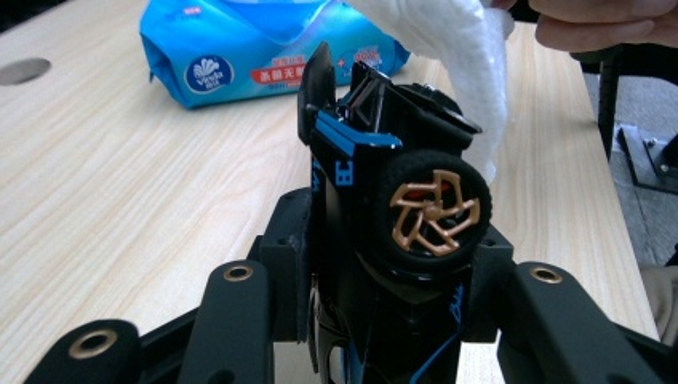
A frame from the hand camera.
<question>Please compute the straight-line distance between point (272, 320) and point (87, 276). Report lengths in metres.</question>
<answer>0.182 m</answer>
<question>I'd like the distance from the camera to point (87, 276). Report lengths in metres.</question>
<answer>0.194 m</answer>
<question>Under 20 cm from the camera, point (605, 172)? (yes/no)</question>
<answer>no</answer>
